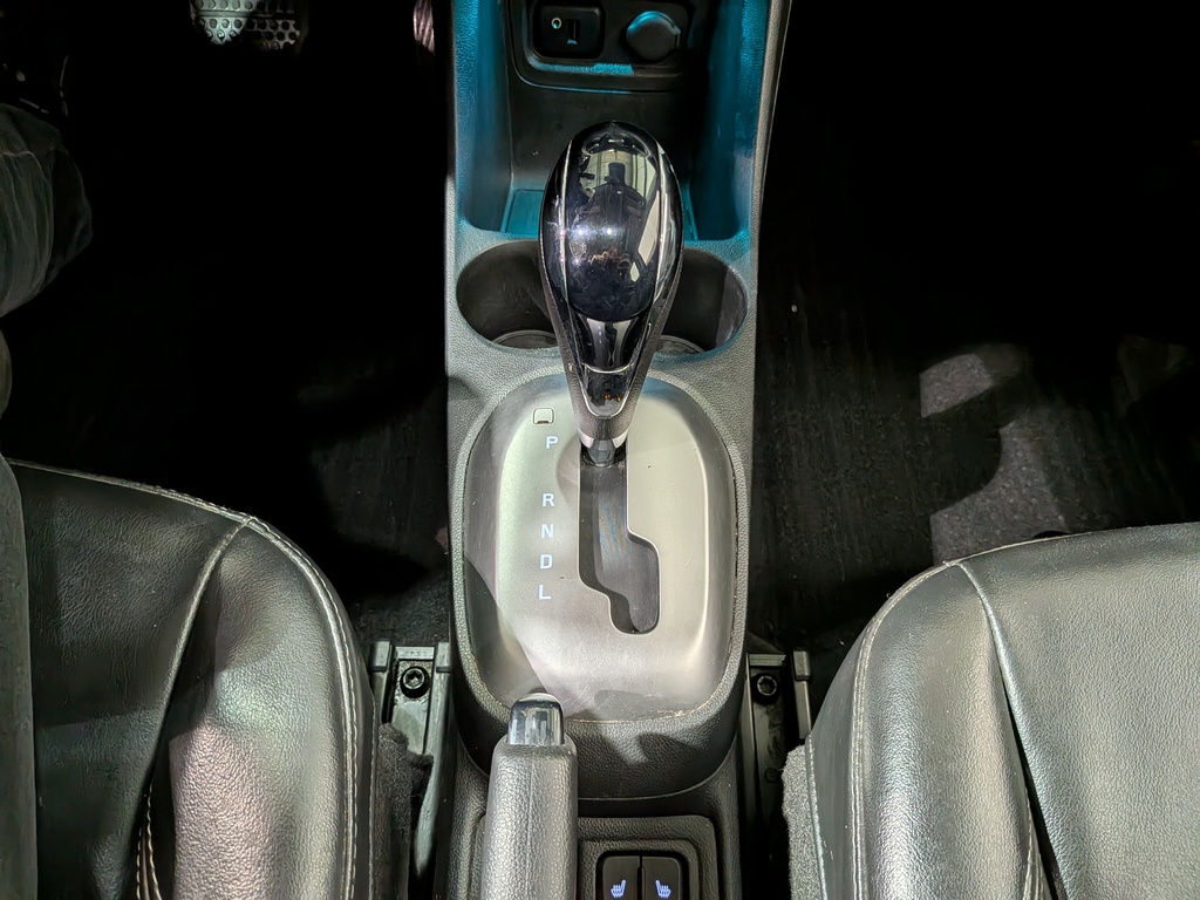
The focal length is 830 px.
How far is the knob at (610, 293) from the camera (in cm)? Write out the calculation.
Endpoints: (610, 122), (610, 462)
Real size ~ 13.4 cm
Size in pixels = 462 - 122 = 340 px
Distance from the camera = focal length * real size / size in pixels = 830 * 13.4 / 340 = 32.7 cm
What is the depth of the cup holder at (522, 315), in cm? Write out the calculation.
Endpoints: (455, 291), (746, 304)
Real size ~ 16.1 cm
Size in pixels = sqrt((746 - 455)**2 + (304 - 291)**2) = 291 px
Distance from the camera = focal length * real size / size in pixels = 830 * 16.1 / 291 = 45.9 cm
